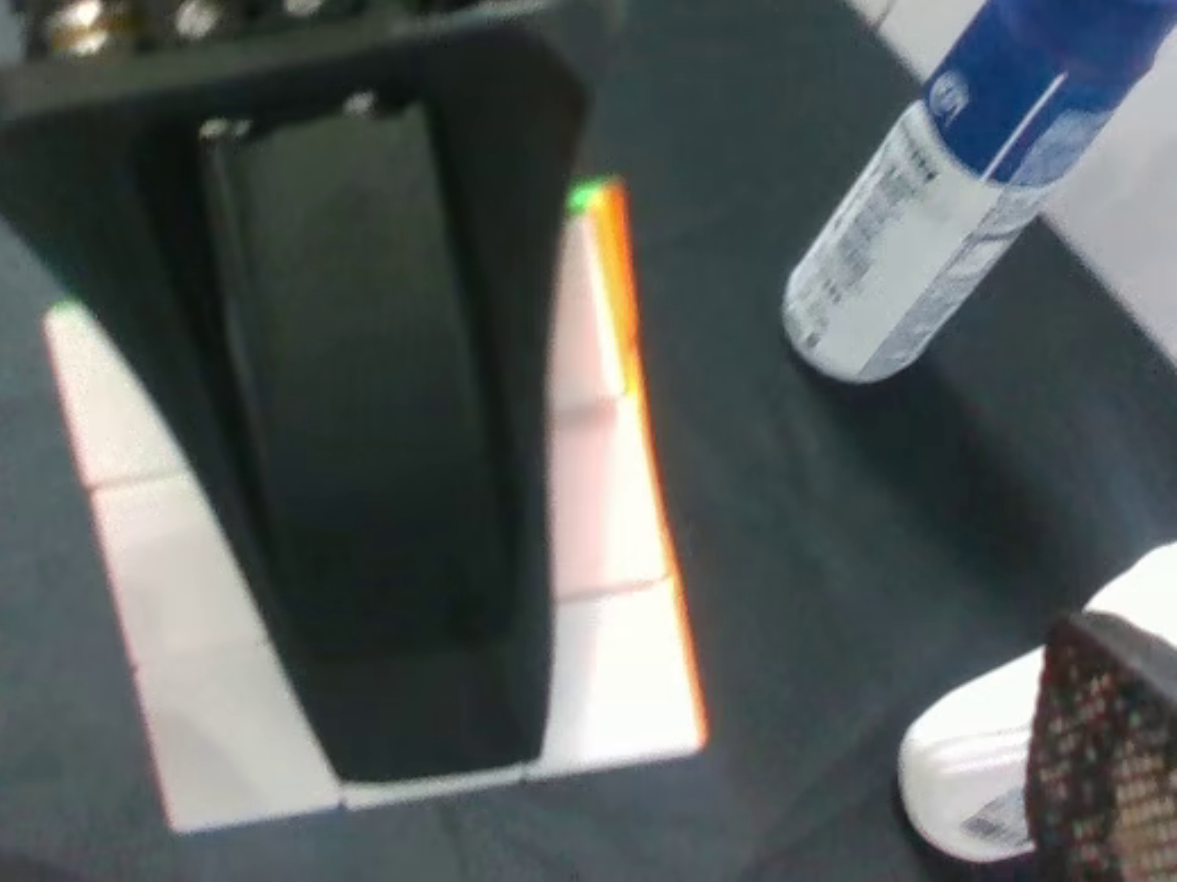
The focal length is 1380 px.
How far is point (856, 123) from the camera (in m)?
0.530
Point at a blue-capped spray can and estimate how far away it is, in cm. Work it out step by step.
Location: (962, 168)
Endpoints: (926, 83), (1062, 176)
Apparent size = sqrt((1062 - 926)^2 + (176 - 83)^2) = 165 px
Real size ≈ 4.4 cm
Depth = focal length * real size / apparent size = 1380 * 4.4 / 165 = 36.8 cm
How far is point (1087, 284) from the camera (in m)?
0.509
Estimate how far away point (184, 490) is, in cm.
15.0
